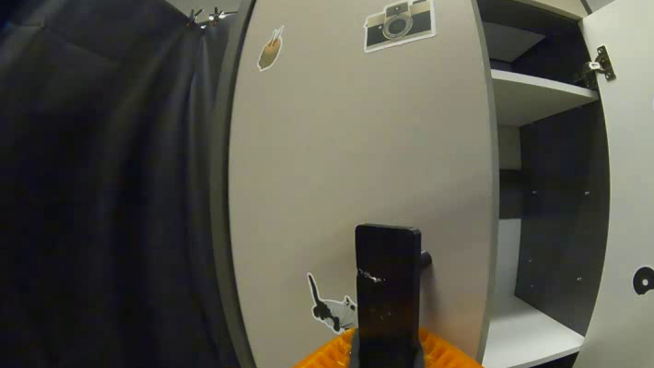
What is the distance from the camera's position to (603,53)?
227mm

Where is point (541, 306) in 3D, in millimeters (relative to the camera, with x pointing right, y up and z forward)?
(374, -250, 380)

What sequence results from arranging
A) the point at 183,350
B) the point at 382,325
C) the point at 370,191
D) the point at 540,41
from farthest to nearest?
the point at 183,350 > the point at 540,41 > the point at 370,191 > the point at 382,325

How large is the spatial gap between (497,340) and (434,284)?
33.1 centimetres

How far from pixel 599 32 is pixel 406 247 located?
18.03 inches

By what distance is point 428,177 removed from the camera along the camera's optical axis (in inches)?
5.58

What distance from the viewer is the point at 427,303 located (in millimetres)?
137

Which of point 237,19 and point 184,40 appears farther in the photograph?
point 184,40

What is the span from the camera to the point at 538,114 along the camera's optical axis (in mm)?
401

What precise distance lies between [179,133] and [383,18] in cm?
79.5

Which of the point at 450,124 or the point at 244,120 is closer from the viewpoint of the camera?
the point at 450,124

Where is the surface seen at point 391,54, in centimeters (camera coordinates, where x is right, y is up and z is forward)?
(3.4, 8.7, 15.6)

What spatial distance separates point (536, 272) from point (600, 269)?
175mm

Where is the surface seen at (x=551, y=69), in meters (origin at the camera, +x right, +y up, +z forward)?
(0.374, 0.240, 0.367)

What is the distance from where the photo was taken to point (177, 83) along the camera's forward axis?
780 mm

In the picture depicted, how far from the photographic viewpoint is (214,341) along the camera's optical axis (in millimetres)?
771

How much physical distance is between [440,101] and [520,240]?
511 millimetres

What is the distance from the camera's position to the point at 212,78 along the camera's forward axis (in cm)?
85.5

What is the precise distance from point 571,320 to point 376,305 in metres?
0.430

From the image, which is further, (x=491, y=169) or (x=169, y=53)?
(x=169, y=53)

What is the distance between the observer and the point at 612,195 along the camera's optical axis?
244mm

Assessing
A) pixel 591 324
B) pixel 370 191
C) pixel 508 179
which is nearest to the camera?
pixel 370 191

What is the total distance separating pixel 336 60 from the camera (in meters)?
0.182
